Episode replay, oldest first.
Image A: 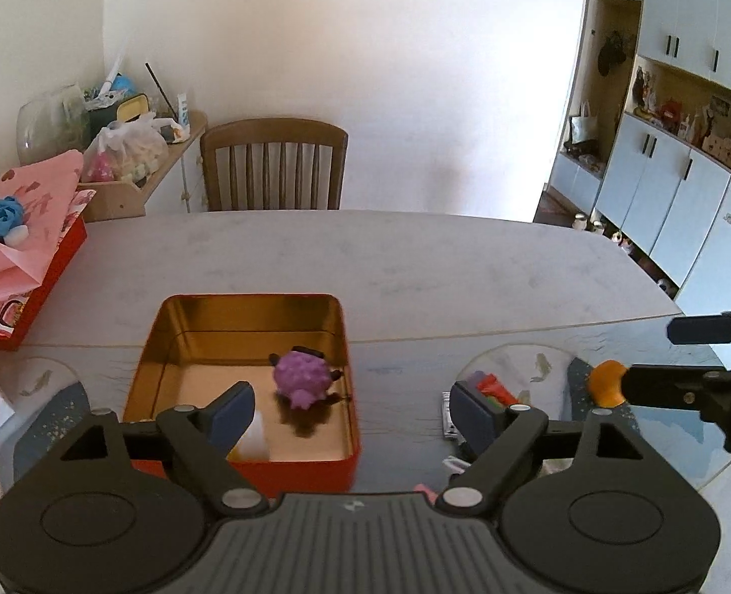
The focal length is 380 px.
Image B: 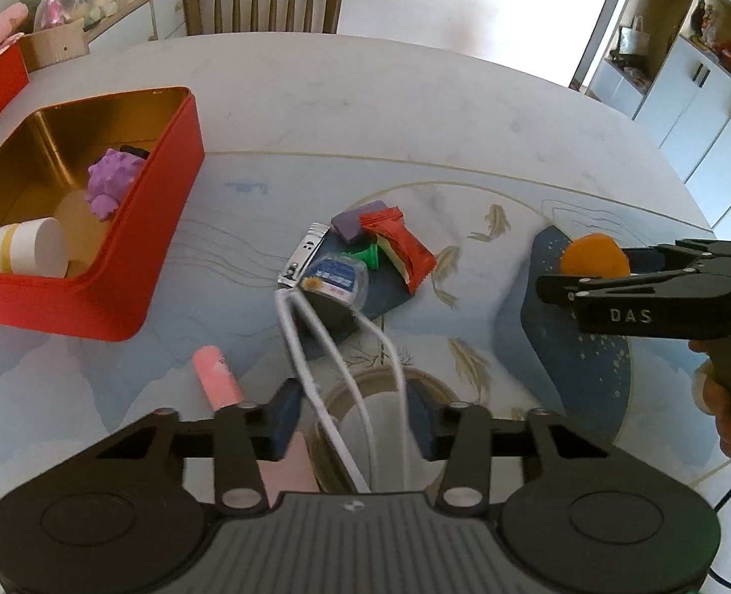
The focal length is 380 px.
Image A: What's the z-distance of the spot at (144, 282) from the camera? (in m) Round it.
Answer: 0.46
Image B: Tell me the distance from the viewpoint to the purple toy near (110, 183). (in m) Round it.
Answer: 0.19
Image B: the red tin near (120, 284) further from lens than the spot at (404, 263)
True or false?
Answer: false
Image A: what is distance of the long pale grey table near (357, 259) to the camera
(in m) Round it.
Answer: 0.54
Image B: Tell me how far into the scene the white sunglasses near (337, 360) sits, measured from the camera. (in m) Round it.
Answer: 0.20
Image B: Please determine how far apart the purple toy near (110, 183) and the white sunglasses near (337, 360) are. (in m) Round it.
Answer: 0.18
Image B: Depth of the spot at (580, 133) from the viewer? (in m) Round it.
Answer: 0.40
